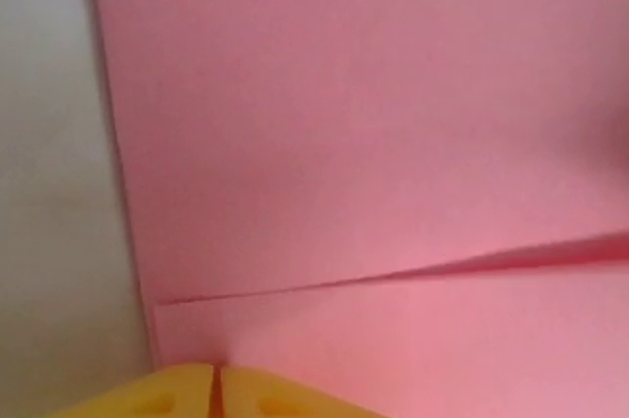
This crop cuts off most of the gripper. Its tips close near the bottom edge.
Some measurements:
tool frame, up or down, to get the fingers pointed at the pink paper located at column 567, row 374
Down

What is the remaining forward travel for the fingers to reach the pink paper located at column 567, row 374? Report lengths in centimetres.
About 4 centimeters

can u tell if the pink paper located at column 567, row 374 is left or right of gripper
Right

